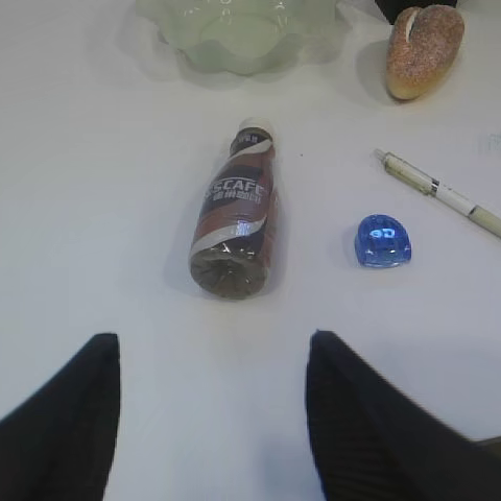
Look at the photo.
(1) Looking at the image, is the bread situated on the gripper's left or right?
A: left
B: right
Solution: B
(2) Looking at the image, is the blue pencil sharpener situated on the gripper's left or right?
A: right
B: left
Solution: A
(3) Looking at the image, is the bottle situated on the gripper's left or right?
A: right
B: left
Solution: A
